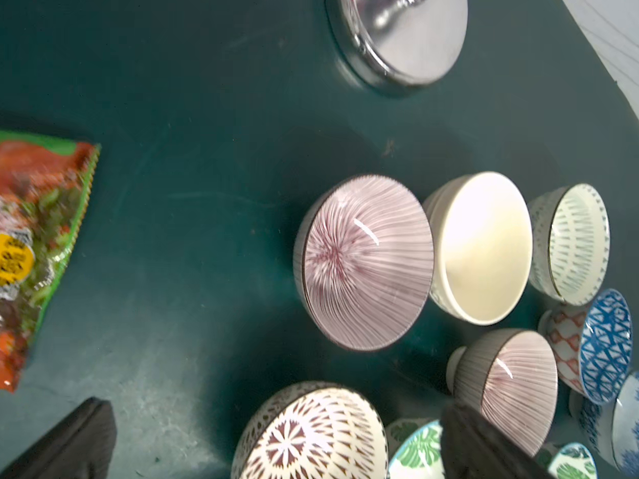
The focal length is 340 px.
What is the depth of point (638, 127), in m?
0.50
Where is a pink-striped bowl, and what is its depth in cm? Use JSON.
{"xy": [364, 262], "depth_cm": 27.9}
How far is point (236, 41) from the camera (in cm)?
24.1
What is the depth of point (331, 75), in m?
0.28
